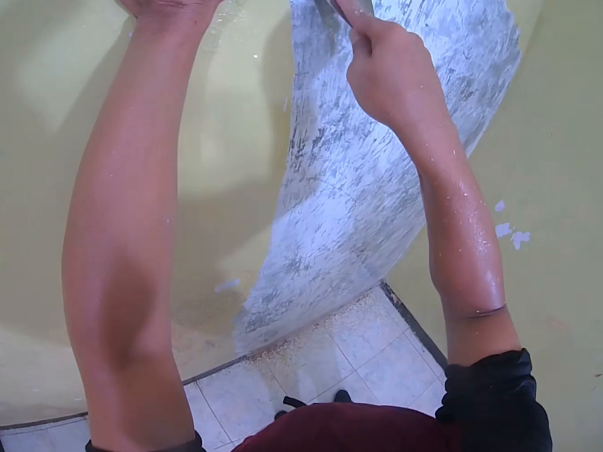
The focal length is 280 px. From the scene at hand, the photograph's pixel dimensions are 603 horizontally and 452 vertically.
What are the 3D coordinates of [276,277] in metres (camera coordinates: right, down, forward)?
(-0.064, 0.132, 0.701)

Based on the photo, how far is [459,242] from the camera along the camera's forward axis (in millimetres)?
228

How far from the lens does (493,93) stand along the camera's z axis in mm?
592

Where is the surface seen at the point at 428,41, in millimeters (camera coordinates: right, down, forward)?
(204, -290, 332)

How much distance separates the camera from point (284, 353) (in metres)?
1.356

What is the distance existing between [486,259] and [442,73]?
381 mm

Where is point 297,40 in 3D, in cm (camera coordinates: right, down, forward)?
(-0.4, -19.7, 24.6)

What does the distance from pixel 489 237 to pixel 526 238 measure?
83.9cm

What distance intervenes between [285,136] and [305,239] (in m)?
0.313

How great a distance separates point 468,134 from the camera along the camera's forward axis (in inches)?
27.38

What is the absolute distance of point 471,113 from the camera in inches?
24.07

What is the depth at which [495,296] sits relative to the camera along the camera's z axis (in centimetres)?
24.3

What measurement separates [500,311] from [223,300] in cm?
57.4

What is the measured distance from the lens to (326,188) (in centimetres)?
50.2

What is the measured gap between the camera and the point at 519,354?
199 mm

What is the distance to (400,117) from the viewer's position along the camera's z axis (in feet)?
0.612

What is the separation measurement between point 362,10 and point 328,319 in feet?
5.021
